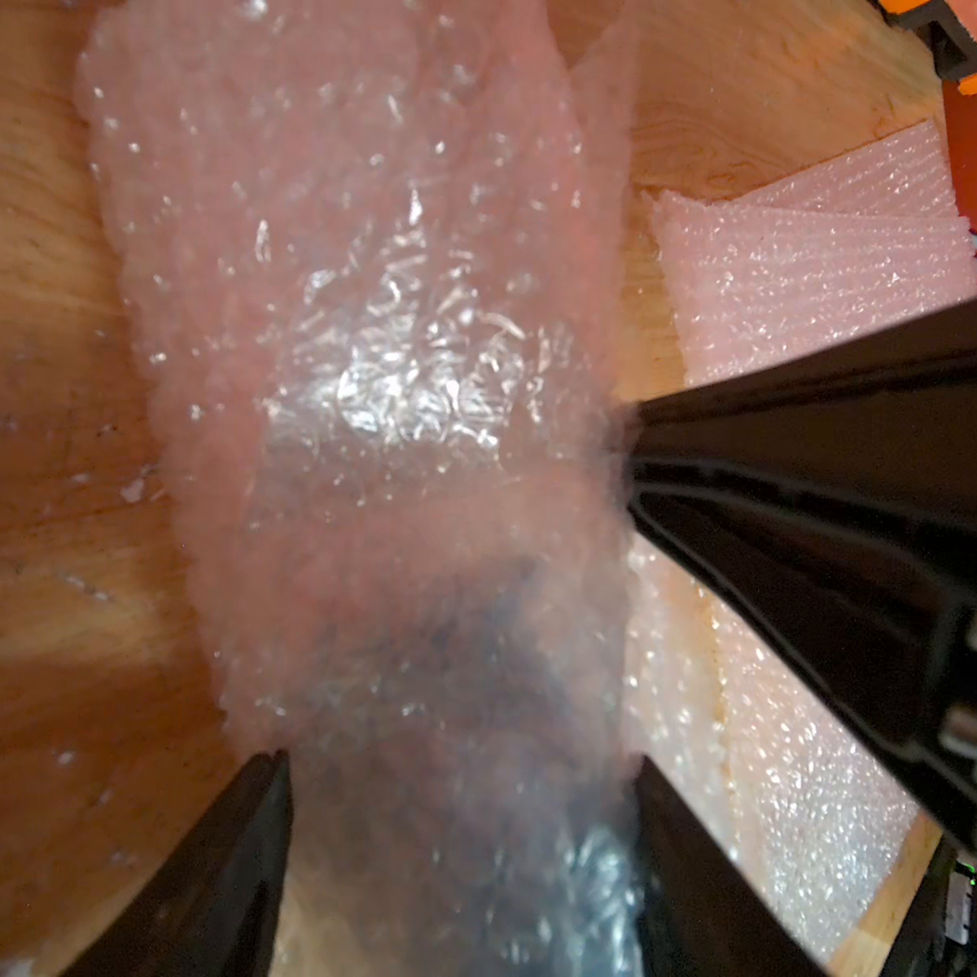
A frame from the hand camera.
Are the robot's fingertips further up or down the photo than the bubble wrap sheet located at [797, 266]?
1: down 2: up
1
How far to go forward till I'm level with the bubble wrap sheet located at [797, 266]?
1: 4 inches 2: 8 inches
2
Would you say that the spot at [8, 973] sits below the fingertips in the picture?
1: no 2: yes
2
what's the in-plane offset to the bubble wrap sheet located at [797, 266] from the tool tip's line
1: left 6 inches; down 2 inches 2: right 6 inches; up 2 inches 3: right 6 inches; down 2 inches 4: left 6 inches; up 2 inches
2
